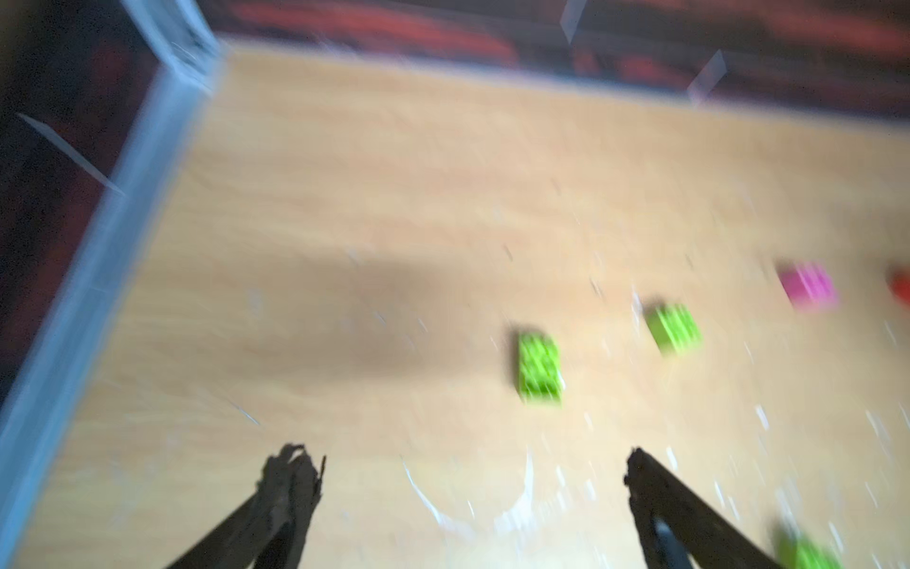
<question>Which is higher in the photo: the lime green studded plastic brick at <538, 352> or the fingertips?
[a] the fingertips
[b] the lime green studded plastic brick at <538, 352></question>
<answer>b</answer>
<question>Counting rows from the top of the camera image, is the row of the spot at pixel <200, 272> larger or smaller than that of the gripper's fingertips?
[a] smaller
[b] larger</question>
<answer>a</answer>
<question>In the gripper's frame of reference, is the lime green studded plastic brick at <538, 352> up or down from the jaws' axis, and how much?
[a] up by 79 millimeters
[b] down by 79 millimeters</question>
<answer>b</answer>
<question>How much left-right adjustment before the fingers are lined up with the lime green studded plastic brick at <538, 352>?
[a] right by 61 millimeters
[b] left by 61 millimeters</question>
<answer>a</answer>
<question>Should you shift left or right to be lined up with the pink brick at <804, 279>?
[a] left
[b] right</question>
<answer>b</answer>
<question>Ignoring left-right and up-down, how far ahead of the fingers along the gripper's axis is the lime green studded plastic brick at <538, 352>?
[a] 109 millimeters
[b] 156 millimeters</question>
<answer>b</answer>
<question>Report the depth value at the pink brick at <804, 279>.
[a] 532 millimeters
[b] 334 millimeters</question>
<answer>b</answer>
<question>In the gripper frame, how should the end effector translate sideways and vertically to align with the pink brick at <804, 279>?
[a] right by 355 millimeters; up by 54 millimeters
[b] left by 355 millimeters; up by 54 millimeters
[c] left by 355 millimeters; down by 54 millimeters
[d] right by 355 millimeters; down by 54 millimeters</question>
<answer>d</answer>
